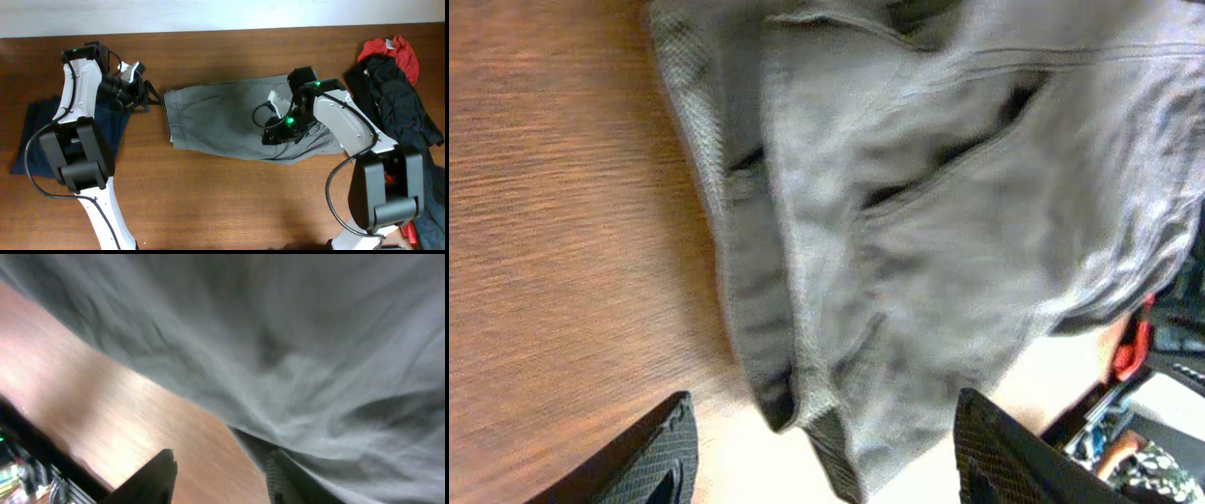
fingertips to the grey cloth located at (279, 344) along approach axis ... 6.2 centimeters.
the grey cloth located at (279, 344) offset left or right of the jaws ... 3.5 centimeters to the right.
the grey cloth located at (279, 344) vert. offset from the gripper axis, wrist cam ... 3.3 centimeters up.
